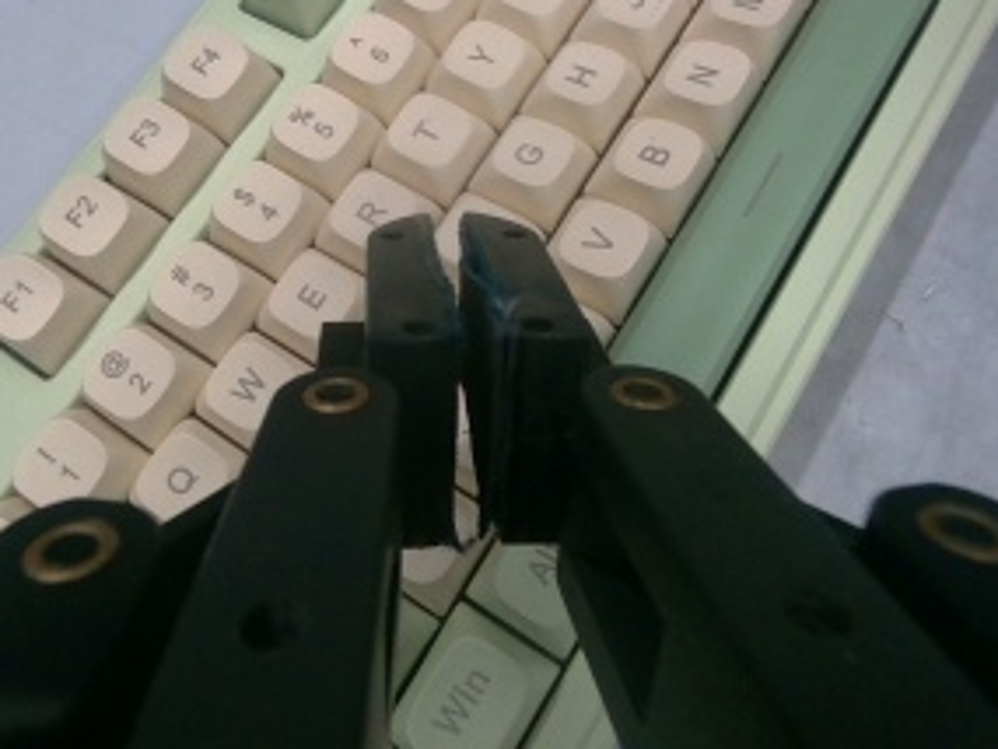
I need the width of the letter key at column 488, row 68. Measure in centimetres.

1.6 centimetres

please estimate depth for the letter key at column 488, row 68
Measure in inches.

5.6 inches

